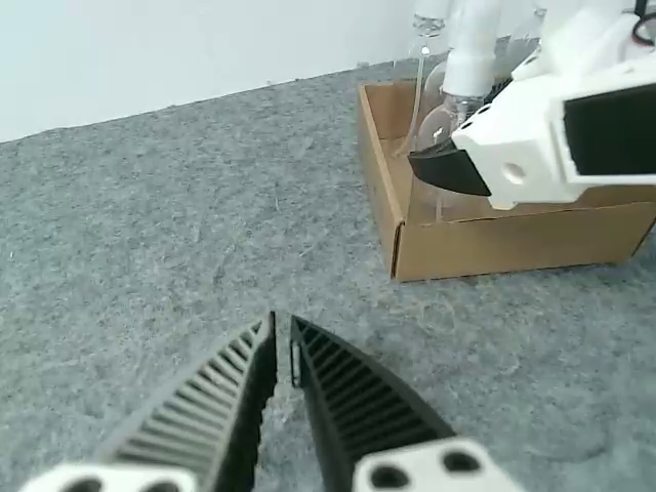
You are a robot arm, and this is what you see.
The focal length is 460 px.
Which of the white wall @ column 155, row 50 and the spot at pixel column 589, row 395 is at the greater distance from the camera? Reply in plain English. Between the spot at pixel column 589, row 395 and the white wall @ column 155, row 50, the one that lies farther from the camera is the white wall @ column 155, row 50.
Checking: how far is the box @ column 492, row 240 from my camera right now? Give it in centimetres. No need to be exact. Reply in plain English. In this image, the depth of the box @ column 492, row 240 is roughly 29 centimetres.
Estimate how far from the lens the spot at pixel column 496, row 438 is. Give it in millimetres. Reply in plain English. The camera is separated from the spot at pixel column 496, row 438 by 239 millimetres.
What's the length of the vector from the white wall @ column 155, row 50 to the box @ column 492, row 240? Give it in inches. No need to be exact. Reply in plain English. distance from the white wall @ column 155, row 50 to the box @ column 492, row 240 is roughly 16 inches
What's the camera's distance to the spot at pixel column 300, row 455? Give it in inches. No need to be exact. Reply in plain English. The spot at pixel column 300, row 455 lies at roughly 9 inches from the camera.
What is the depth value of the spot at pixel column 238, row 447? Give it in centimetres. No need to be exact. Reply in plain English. The spot at pixel column 238, row 447 sits 9 centimetres from the camera.
